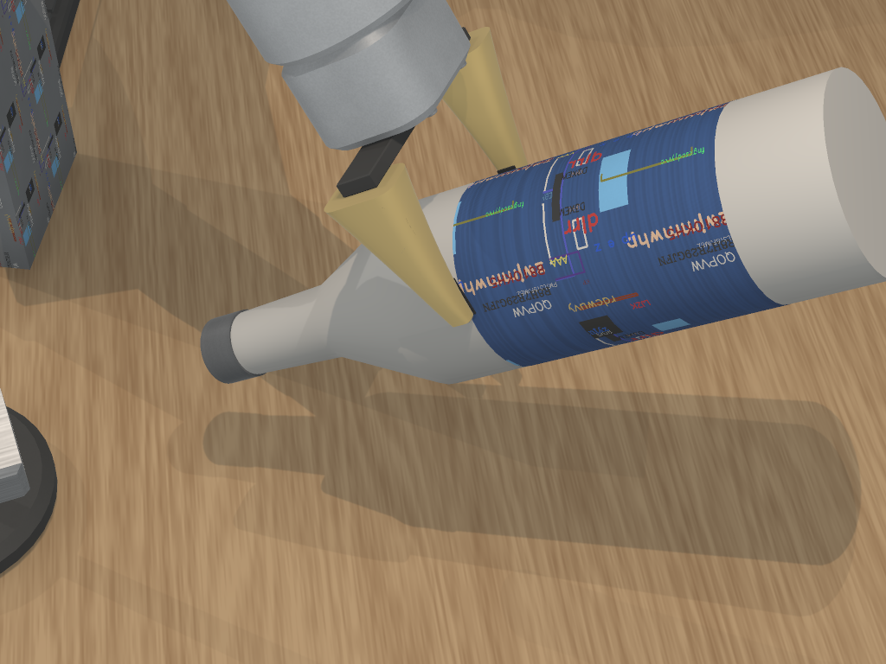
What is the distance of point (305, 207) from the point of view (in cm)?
94.0

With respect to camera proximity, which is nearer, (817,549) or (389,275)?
(389,275)

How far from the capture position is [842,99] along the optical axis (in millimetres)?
580

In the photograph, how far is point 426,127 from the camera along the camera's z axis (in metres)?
0.984

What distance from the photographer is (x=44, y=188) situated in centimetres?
91.7

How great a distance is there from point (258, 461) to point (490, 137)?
0.231 metres

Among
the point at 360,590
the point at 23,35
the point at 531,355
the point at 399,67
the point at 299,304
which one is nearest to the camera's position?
the point at 399,67

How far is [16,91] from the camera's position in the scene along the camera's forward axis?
858 millimetres

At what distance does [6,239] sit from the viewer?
2.922 feet

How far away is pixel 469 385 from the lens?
85.7 centimetres

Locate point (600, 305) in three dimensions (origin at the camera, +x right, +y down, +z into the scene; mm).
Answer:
(57, -10, 613)

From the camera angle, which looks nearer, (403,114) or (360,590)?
(403,114)

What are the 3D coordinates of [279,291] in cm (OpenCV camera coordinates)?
(-8.7, -2.1, 89.8)

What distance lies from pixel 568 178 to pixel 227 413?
290 millimetres

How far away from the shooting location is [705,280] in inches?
23.25

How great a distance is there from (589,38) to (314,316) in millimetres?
407

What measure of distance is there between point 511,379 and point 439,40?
28.1cm
